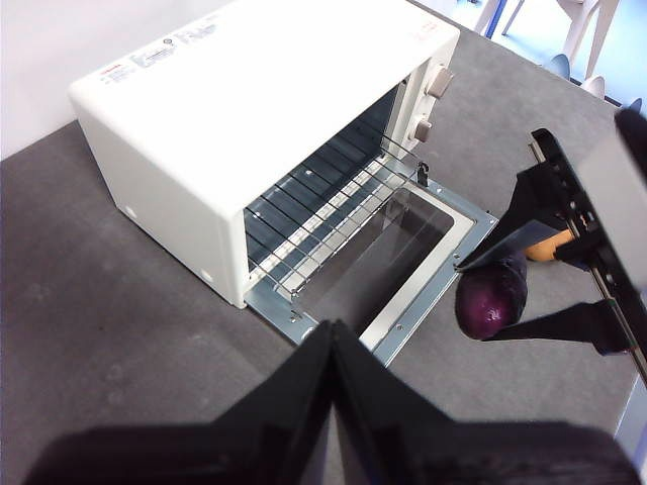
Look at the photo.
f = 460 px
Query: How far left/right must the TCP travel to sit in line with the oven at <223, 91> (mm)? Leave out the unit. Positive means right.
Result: -98
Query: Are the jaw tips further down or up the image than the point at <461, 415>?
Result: up
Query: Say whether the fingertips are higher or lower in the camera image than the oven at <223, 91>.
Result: lower
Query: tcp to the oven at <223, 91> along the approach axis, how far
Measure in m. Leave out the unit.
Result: 0.333
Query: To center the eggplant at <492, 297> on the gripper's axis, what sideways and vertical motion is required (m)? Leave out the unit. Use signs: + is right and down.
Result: 0.107, 0.070
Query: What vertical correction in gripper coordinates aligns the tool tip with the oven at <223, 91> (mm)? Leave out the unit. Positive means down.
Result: -54
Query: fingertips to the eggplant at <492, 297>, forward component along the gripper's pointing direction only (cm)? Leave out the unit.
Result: 16.9
